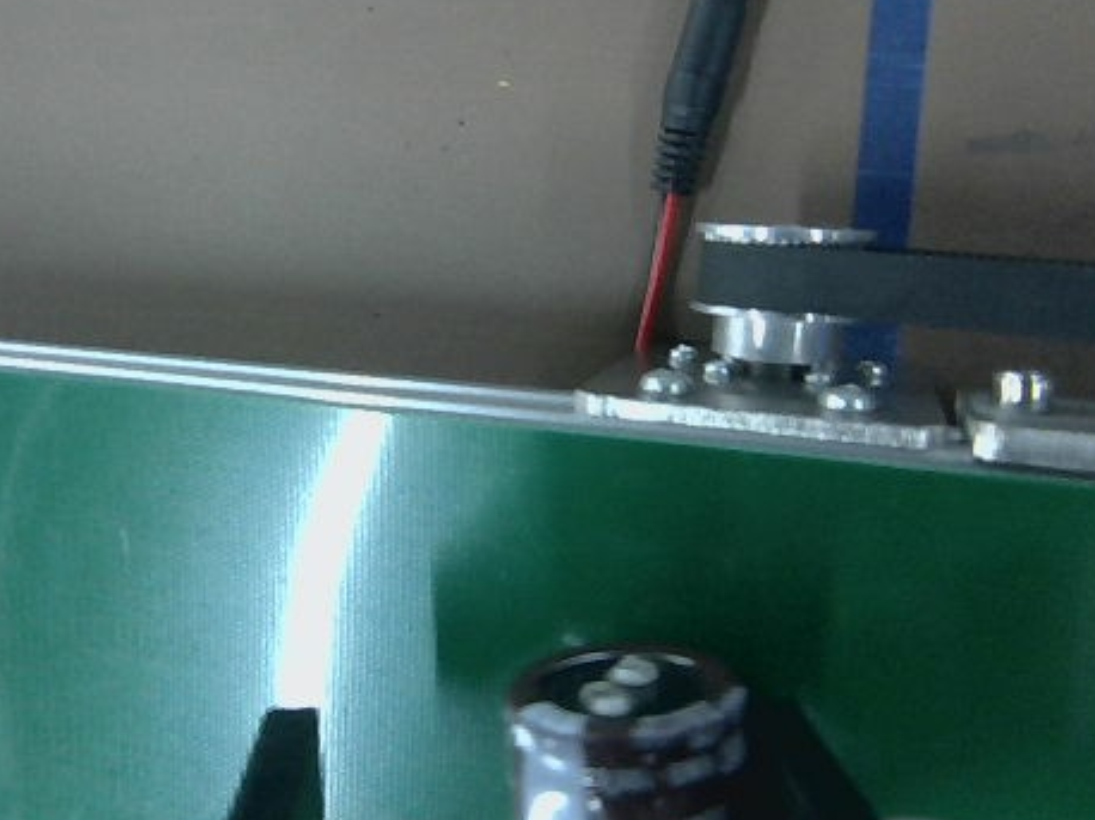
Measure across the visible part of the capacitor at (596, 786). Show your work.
True size ≈ 2.7 cm
Edge pixels: (516, 788), (738, 785)
Apparent size = √((738 − 516)² + (788 − 785)²) = 222 px
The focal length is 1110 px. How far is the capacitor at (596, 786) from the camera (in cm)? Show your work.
Distance = focal length × true size ÷ apparent size = 1110 × 2.7 ÷ 222 = 13.5 cm
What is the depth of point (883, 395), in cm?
16.3
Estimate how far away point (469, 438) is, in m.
0.16
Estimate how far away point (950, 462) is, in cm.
14.2
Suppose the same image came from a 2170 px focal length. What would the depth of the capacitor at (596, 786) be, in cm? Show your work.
Distance = focal length × true size ÷ apparent size = 2170 × 2.7 ÷ 222 = 26.4 cm
